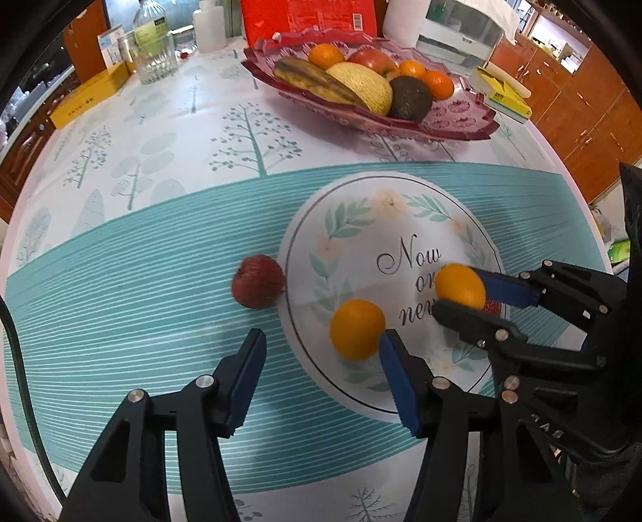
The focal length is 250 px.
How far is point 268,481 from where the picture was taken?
113mm.

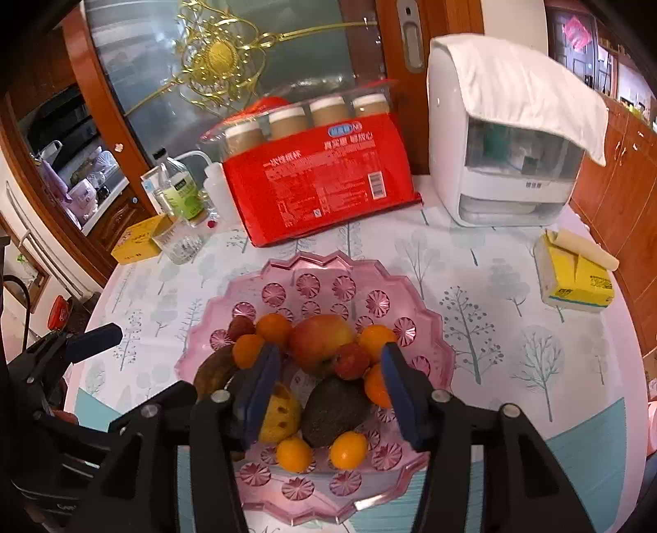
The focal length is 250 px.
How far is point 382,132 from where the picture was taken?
317mm.

